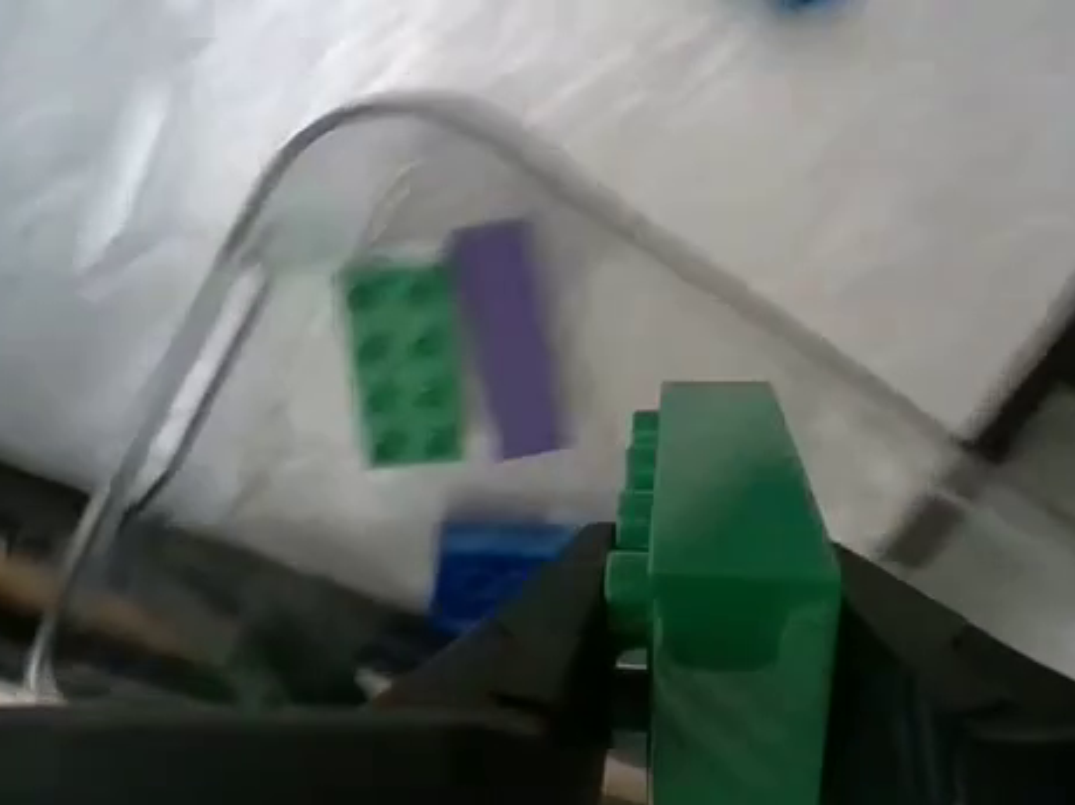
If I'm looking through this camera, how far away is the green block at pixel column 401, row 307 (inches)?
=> About 8.8 inches.
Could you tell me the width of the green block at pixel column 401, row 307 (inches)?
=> About 1.2 inches.
